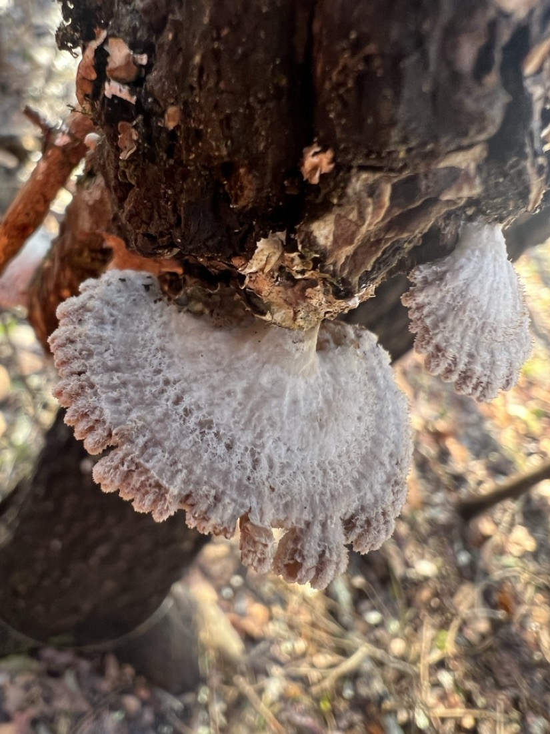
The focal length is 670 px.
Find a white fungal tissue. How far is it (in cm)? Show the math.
Pixel: (237, 423)
Edges: (53, 335), (402, 505)
Size in the image = √((402 - 53)² + (505 - 335)²) = 388 px
Physical size ≈ 3.0 cm
Distance = focal length · physical size / size in the image = 670 · 3.0 / 388 = 5.2 cm
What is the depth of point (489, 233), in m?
0.050
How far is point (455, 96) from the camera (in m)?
0.040
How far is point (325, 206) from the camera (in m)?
0.044
